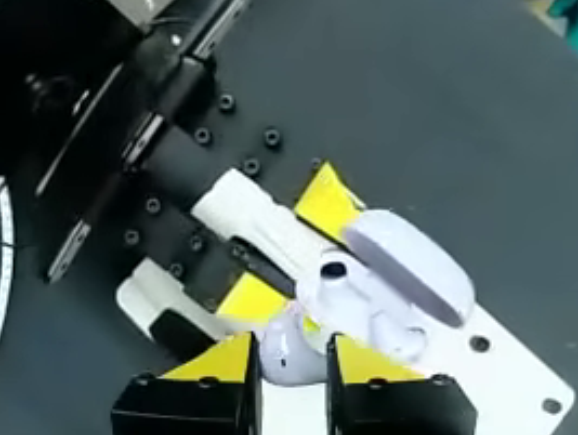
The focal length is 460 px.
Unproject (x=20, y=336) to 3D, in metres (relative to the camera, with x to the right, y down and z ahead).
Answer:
(-0.200, 0.095, 0.293)

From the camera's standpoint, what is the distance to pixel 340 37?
324mm

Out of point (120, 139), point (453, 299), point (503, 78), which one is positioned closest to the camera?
point (453, 299)

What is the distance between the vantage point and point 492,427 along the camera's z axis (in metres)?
0.269

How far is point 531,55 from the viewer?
320mm

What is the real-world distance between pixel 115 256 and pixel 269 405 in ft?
0.471

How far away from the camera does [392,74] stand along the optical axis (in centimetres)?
31.9

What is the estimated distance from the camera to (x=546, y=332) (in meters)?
0.287

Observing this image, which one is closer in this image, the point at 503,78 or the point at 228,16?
the point at 228,16

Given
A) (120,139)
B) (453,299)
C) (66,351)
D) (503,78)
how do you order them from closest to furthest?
1. (453,299)
2. (120,139)
3. (66,351)
4. (503,78)

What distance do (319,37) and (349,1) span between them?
0.044m

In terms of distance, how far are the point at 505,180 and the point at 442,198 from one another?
52mm

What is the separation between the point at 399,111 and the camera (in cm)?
31.4

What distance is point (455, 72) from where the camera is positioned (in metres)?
0.319

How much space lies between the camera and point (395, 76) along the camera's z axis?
1.045 feet

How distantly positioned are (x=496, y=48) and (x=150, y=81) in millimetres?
292

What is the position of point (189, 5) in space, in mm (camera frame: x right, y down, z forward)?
(-81, -169, 332)

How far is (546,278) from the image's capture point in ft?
0.961

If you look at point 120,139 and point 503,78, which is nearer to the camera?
point 120,139

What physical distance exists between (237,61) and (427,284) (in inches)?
9.97

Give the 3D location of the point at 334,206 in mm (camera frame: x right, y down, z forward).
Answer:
(15, -3, 148)

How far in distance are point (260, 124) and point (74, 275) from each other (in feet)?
0.566

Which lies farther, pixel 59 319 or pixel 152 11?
pixel 152 11
